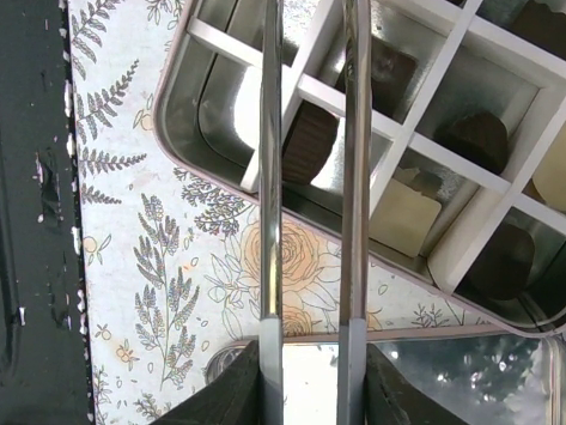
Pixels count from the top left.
Prompt: How far should I advance the hand so its fingertips are level with the chocolate at (474, 137), in centimeters?
Response: I'd say 9.7 centimeters.

Prompt: To grab the chocolate at (474, 137), do I steer left or right?
Response: Right, that's it.

